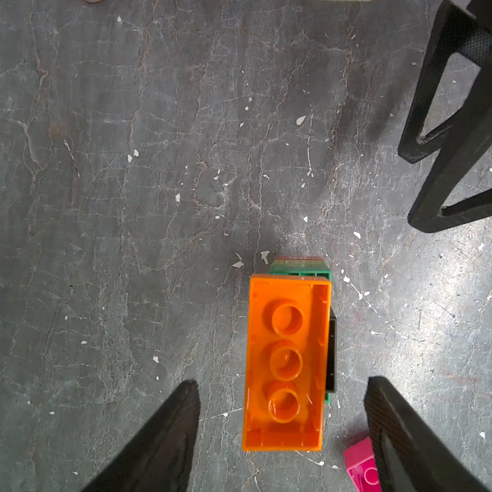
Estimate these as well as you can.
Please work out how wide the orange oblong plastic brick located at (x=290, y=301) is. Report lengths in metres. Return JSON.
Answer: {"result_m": 0.032}
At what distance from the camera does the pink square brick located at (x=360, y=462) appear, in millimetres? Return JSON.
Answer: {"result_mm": 222}
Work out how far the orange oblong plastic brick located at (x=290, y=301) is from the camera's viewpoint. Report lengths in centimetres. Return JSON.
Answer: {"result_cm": 10.9}
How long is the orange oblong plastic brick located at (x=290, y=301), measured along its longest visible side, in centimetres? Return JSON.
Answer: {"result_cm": 6.5}
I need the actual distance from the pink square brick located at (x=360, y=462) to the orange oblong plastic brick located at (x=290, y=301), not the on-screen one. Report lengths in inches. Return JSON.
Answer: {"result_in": 7.5}
